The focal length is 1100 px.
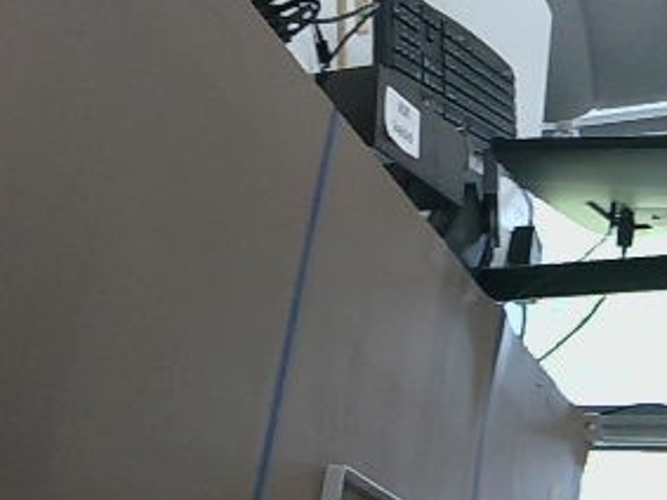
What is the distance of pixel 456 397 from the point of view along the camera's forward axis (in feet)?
3.382

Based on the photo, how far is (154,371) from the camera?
61.5 cm

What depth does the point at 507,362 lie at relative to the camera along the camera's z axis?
1168 mm

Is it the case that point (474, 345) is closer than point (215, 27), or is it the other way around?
point (215, 27)

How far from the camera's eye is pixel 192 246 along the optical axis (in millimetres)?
654

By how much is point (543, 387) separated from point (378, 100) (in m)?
0.462

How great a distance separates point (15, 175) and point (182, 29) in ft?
0.568

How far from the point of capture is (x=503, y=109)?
1.469m

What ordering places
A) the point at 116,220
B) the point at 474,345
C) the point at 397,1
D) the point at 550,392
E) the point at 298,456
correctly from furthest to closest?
the point at 550,392
the point at 397,1
the point at 474,345
the point at 298,456
the point at 116,220

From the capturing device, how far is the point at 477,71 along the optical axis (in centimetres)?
138.6

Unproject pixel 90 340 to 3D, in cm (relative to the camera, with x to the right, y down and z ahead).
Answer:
(-12.4, 4.6, 56.7)

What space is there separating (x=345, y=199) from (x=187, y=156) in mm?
210

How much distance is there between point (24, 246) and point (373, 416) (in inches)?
16.07

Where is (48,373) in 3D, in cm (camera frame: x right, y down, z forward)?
(-13.8, 6.0, 53.7)

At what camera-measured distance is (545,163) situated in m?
1.070

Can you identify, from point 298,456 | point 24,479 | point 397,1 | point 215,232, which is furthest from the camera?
point 397,1

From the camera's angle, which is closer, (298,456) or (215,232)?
(215,232)

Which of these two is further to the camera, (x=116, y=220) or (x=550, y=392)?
(x=550, y=392)

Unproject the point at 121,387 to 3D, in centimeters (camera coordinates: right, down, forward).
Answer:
(-11.2, 7.3, 58.7)

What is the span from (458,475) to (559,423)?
0.354m

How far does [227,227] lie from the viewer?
689 millimetres

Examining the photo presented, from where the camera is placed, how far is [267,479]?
0.716 m

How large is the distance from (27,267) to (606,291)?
2.811 feet
